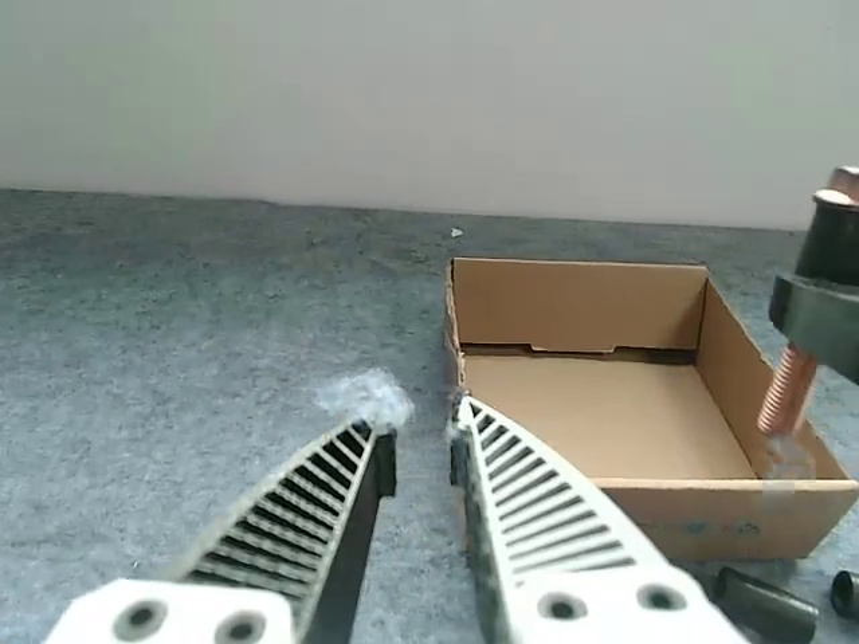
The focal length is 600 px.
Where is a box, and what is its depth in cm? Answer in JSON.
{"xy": [577, 307], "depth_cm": 34.9}
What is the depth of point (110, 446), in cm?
28.7
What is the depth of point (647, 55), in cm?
42.6
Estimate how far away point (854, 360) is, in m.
0.13
